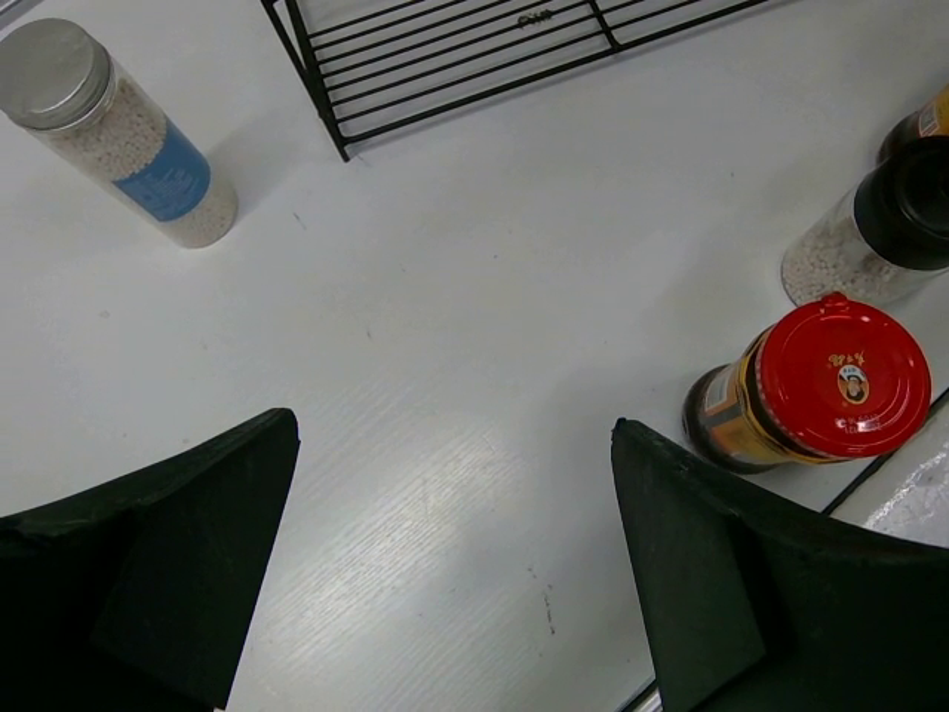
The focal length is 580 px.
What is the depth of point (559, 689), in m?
0.332
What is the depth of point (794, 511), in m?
0.086
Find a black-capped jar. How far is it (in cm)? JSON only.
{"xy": [890, 223], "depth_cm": 27.8}
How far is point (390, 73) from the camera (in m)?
0.441
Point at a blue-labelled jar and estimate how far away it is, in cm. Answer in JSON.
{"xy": [119, 134], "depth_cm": 31.1}
